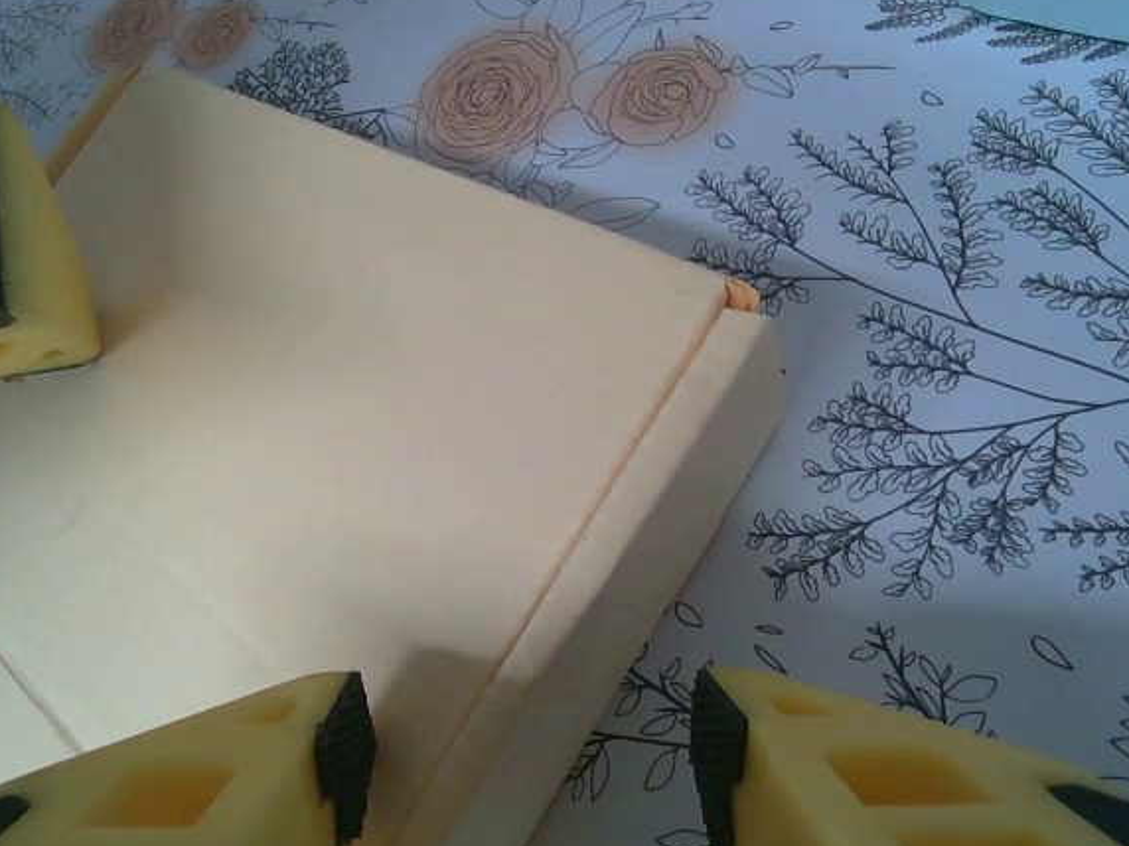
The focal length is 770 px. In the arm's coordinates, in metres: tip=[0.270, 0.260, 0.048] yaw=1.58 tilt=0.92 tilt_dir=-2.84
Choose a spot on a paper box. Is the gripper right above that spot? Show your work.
Paper box: pixel (409, 428)
Where the gripper would land: (542, 708)
Error right in the picture ≈ -0.017 m
Error up in the picture ≈ 0.038 m
Picture right, in the arm's axes = (cos(yaw), sin(yaw)) = (cos(1.58), sin(1.58)) = (-0.009, 1.000)
Picture up, in the arm's axes = (-sin(yaw), cos(yaw)) = (-1.000, -0.009)
Move = error right × picture right + error up × picture up = -0.017 × (-0.009, 1.000) + 0.038 × (-1.000, -0.009) = (-0.038, -0.017) m
Goal = tip + move = (0.270, 0.260) + (-0.038, -0.017) = (0.232, 0.243) m
Length of the move = √((-0.038)² + (-0.017)²) = 0.042 m
Lined up (within 0.02 m)? 0.042 ≥ 0.02, so no
